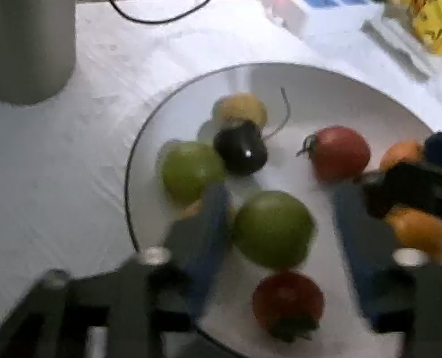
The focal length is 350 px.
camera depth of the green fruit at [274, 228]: 10.5 centimetres
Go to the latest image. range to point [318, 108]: 20.5 centimetres
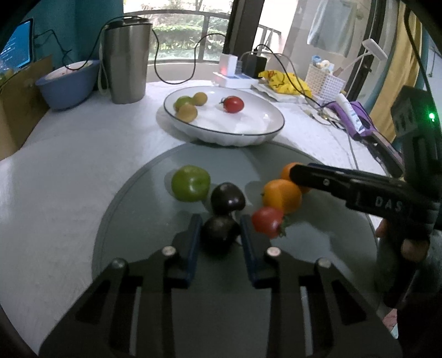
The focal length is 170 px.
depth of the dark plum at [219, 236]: 10.8 centimetres
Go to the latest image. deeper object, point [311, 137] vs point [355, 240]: Point [311, 137]
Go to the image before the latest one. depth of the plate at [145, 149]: 15.5 centimetres
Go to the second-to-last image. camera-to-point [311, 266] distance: 15.6 centimetres
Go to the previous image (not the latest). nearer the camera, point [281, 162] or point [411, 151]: Point [411, 151]
